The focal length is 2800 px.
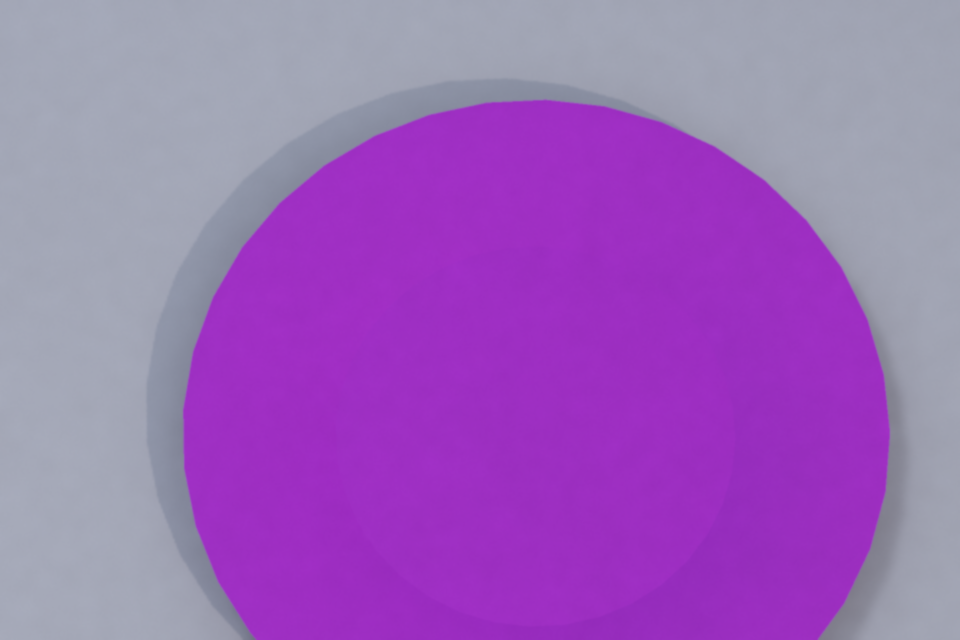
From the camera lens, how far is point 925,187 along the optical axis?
871mm

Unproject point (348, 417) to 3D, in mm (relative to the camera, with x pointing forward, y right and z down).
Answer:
(841, -39, 29)

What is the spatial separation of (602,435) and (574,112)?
0.102m

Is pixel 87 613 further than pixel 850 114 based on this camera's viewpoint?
No

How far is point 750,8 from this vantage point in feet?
2.928

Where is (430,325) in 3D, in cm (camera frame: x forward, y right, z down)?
(85.1, -1.5, 0.2)

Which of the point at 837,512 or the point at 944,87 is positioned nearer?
the point at 837,512

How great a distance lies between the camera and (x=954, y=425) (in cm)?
84.3

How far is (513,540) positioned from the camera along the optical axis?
0.827 m

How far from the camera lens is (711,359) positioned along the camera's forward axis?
0.847 meters

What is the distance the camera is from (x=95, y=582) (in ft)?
2.715

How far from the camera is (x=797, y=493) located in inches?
32.48

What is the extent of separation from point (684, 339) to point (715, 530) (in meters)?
0.061

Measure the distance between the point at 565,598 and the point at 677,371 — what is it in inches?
3.09

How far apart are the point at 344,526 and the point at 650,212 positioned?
0.135 metres

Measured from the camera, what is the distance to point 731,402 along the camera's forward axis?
33.15 inches
